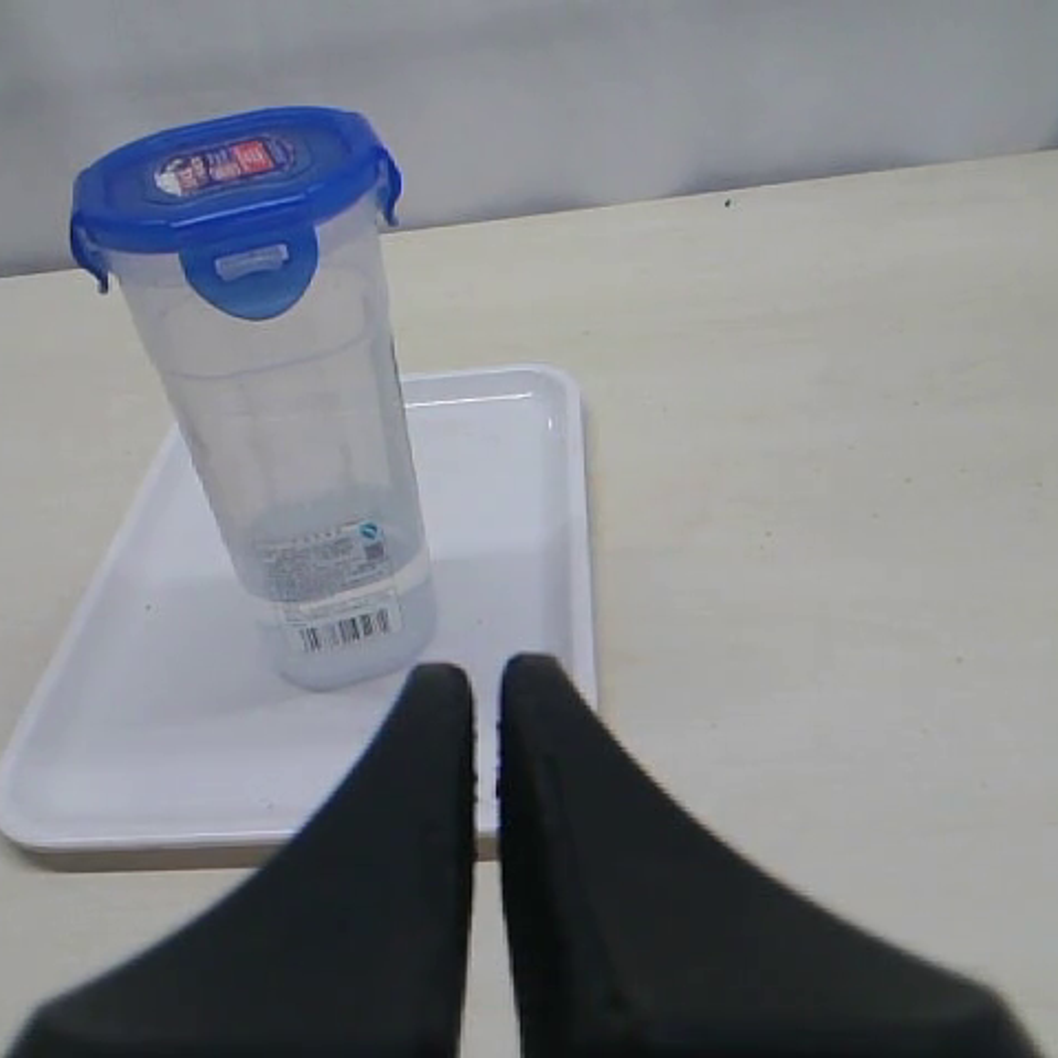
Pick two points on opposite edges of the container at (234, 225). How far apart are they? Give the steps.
Real span ~ 18.3 cm
Opposite edges: (227, 117), (273, 666)
Apparent span = sqrt((273 - 227)**2 + (666 - 117)**2) = 551 px
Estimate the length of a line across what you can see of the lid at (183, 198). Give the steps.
Real span ~ 8.2 cm
Opposite edges: (72, 226), (387, 149)
Apparent span = sqrt((387 - 72)**2 + (226 - 149)**2) = 324 px
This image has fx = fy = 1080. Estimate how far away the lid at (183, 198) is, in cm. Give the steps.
Distance from the camera = focal length * real span / apparent span = 1080 * 8.2 / 324 = 27.3 cm
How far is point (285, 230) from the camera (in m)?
0.266
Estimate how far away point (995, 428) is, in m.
0.460
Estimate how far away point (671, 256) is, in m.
0.640
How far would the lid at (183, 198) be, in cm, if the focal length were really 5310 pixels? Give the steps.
Distance from the camera = focal length * real span / apparent span = 5310 * 8.2 / 324 = 134.4 cm
